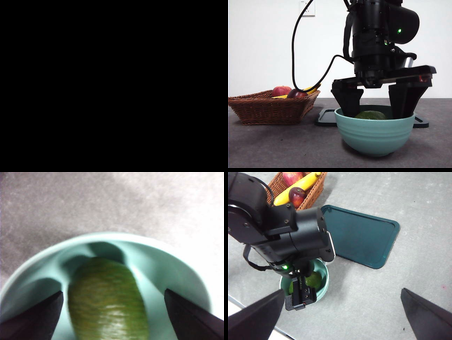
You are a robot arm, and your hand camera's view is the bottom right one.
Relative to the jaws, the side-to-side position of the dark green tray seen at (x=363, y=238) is 60mm right.
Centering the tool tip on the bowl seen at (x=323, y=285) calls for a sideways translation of 49mm left.
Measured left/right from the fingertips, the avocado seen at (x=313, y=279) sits 68mm left.
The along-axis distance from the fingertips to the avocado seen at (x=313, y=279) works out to 221mm.
